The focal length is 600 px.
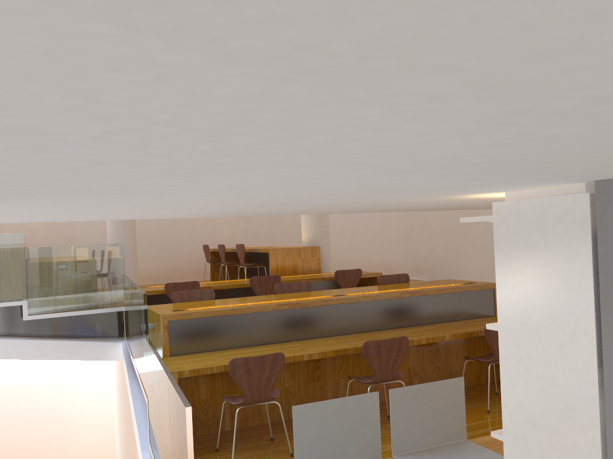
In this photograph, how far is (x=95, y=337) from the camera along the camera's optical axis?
7.37 m

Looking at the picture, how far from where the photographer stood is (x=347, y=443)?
112 inches

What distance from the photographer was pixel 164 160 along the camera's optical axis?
0.75 m

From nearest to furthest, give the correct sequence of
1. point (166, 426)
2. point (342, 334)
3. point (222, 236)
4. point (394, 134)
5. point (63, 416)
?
point (394, 134), point (166, 426), point (342, 334), point (63, 416), point (222, 236)

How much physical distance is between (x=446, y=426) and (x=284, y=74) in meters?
3.01

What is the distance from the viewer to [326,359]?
16.0 ft

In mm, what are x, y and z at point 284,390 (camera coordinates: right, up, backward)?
(-176, -1276, -4726)

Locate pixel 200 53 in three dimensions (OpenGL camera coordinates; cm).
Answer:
(-6, 10, -33)

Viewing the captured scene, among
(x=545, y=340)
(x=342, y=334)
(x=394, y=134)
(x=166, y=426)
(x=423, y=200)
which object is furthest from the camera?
(x=342, y=334)

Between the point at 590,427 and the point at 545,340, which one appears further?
the point at 545,340

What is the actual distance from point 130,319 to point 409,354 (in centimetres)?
283

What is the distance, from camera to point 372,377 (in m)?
4.47

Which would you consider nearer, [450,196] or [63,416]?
[450,196]

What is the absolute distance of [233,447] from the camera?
3.78 metres

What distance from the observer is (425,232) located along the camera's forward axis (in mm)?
9117

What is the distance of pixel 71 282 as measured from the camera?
704 centimetres

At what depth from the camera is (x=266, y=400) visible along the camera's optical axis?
391cm

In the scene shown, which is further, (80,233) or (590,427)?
(80,233)

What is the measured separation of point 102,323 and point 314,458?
209 inches

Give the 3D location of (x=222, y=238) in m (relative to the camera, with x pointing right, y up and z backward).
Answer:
(-1.64, -0.18, -11.62)

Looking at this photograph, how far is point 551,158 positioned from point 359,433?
224 cm

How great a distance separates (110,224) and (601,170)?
340 inches

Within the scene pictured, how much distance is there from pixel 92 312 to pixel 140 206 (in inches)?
234
